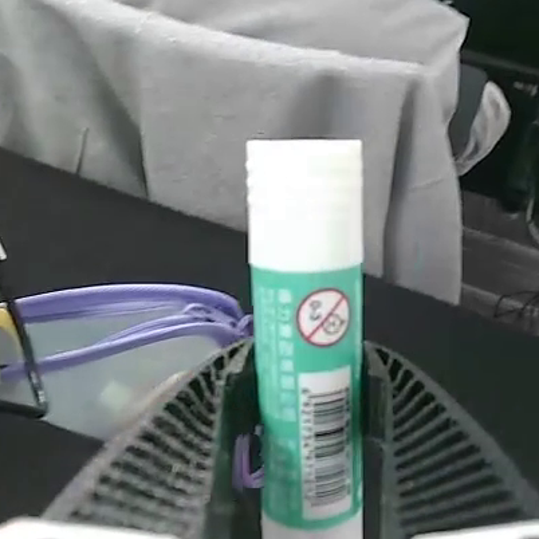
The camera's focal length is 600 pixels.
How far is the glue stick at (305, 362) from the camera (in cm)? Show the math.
True size ≈ 2.2 cm
Edges: (255, 362), (362, 362)
Size in pixels = 362 − 255 = 107 px
Depth = focal length × true size / size in pixels = 600 × 2.2 / 107 = 12.3 cm
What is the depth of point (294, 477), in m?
0.13
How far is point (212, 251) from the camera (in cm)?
58.9
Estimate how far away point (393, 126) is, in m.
0.57
